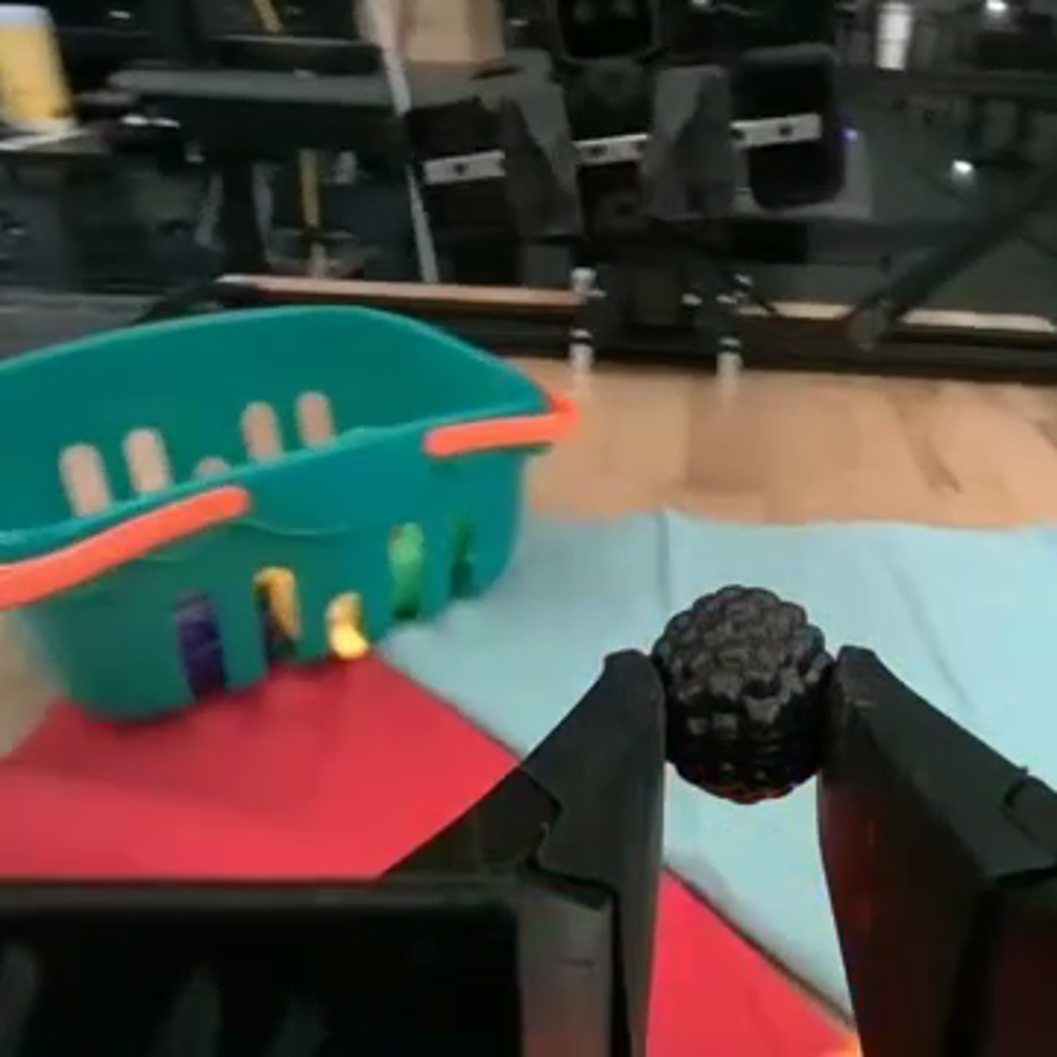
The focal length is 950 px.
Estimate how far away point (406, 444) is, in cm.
33.4
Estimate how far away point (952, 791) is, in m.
0.072
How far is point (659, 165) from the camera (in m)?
0.357
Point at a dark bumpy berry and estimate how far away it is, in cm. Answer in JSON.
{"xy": [741, 691], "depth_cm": 9.9}
